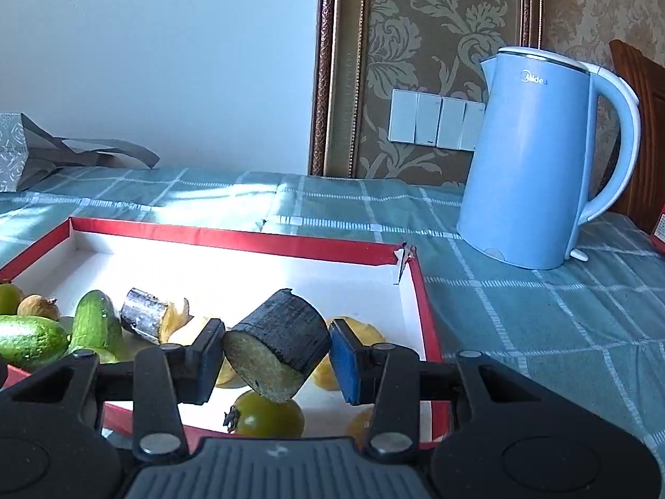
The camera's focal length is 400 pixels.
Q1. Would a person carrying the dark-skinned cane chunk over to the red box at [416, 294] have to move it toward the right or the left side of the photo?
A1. Right

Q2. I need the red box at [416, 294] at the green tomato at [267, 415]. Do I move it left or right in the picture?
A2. Left

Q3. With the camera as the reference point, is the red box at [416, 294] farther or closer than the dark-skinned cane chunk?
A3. Farther

